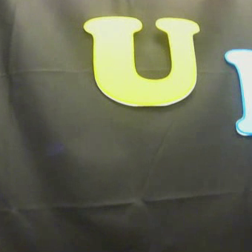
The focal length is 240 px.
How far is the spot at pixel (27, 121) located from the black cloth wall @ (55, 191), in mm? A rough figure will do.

Straight line: 208 millimetres.

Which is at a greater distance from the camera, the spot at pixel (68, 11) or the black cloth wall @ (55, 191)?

I think the spot at pixel (68, 11).

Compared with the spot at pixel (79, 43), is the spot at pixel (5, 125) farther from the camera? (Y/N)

N

